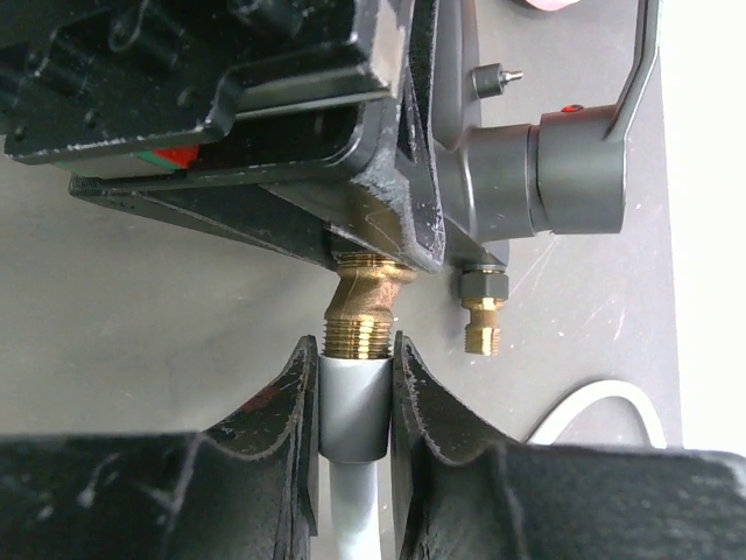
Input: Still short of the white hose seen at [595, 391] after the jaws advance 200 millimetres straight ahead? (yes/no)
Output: No
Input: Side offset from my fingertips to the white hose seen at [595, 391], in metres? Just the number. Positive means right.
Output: 0.214
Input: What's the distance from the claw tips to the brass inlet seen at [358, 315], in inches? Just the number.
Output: 1.2
